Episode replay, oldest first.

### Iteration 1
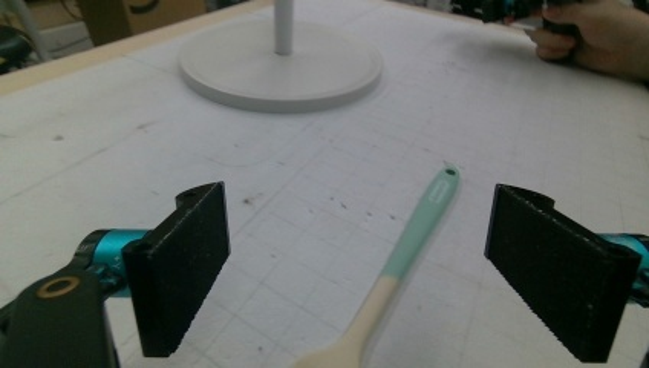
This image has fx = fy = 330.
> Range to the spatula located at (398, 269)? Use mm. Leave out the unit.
177
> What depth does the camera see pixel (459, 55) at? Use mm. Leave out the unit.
425
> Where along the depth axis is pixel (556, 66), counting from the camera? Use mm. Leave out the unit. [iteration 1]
414
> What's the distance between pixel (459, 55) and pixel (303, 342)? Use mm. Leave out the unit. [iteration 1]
408

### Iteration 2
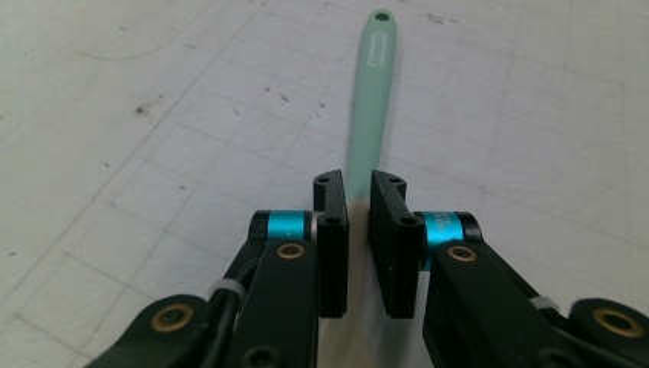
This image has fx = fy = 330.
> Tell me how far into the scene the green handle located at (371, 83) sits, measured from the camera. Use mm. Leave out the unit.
142
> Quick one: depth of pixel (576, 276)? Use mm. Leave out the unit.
107
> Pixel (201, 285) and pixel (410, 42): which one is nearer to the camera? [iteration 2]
pixel (201, 285)
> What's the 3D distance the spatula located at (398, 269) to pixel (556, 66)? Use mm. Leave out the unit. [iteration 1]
397
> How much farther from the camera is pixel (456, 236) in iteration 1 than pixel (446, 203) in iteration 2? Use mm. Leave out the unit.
77
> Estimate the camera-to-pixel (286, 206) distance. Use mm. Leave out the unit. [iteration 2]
117
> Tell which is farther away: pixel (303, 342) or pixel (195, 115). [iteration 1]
pixel (195, 115)
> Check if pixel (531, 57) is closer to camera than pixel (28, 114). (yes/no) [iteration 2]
No.
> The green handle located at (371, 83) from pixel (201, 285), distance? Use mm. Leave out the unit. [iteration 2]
102
